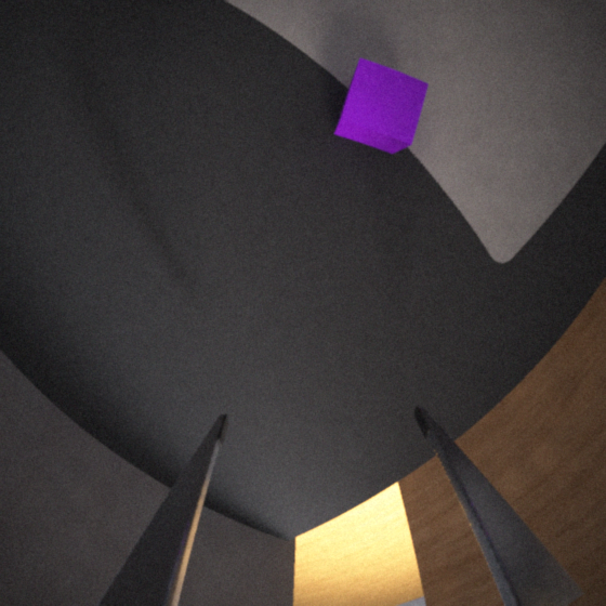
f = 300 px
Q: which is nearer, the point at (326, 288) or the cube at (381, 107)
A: The cube at (381, 107).
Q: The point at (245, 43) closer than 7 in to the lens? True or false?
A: True.
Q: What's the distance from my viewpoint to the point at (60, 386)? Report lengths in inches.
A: 7.5 in.
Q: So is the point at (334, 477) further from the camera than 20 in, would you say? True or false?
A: False.
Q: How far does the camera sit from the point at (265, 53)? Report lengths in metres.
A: 0.113 m.
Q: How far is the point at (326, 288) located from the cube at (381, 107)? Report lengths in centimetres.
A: 9.2 cm.
